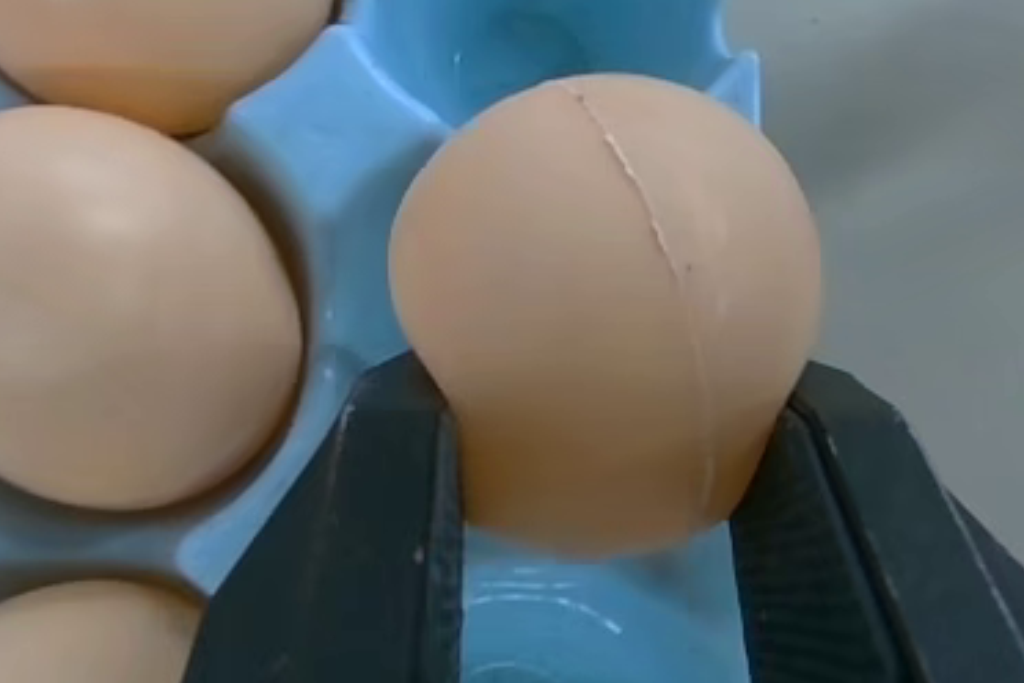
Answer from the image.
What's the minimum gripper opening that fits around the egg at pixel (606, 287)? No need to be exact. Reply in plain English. Close to 3 centimetres.
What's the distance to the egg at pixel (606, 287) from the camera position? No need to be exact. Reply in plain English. 8 centimetres or so.
